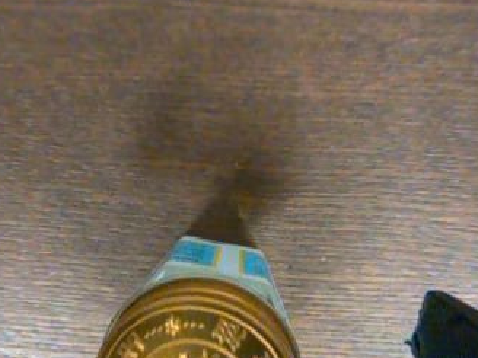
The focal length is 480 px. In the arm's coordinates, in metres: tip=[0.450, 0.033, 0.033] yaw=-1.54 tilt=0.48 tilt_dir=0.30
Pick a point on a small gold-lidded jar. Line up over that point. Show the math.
Small gold-lidded jar: pixel (198, 349)
Where the gripper would land: (187, 319)
Gap right in the picture ≈ 0.004 m
Gap up in the picture ≈ -0.001 m
Picture right, in the arm's axes = (cos(yaw), sin(yaw)) = (cos(-1.54), sin(-1.54)) = (0.031, -1.000)
Picture up, in the arm's axes = (-sin(yaw), cos(yaw)) = (1.000, 0.031)
Move = gap right · picture right + gap up · picture up = 0.004 · (0.031, -1.000) + (-0.001) · (1.000, 0.031) = (-0.001, -0.004) m
Goal = tip + move = (0.450, 0.033) + (-0.001, -0.004) = (0.449, 0.029) m
Distance to move = √((-0.001)² + (-0.004)²) = 0.004 m
Already lined up (within 0.02 m)? 0.004 < 0.02, so yes
